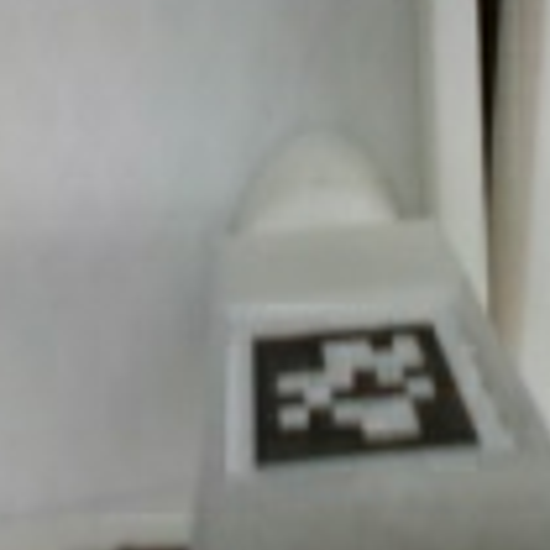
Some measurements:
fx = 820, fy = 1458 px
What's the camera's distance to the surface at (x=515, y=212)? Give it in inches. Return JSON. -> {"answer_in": 4.7}
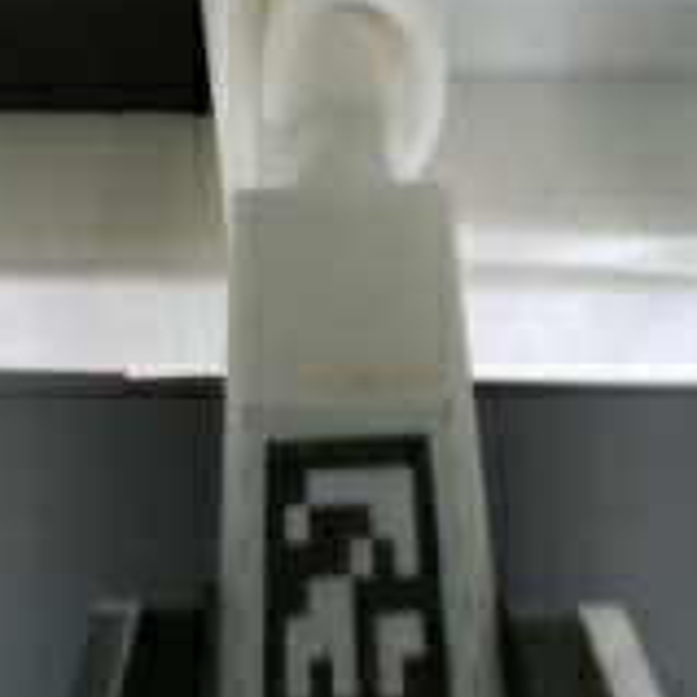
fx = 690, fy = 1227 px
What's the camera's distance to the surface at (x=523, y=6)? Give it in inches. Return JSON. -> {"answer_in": 5.9}
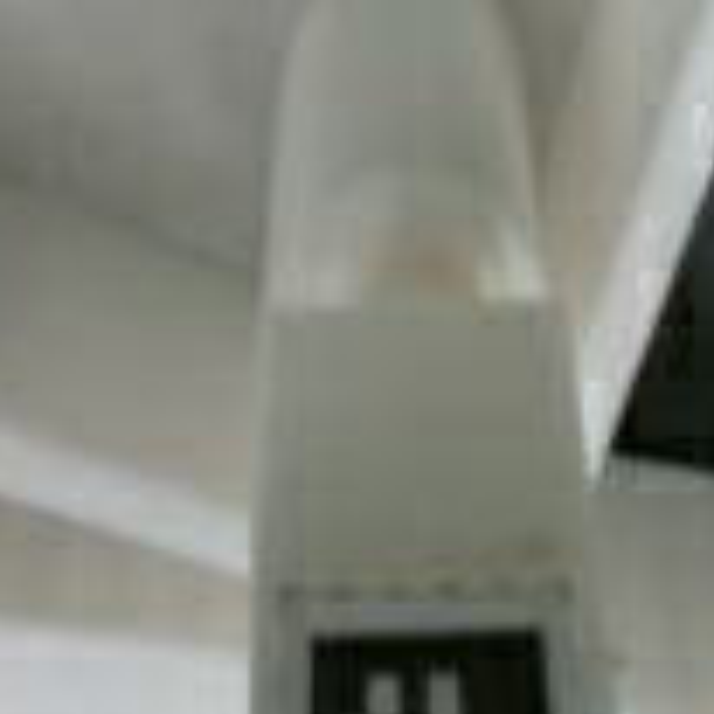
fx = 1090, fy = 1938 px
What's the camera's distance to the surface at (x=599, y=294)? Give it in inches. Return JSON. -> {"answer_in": 4.9}
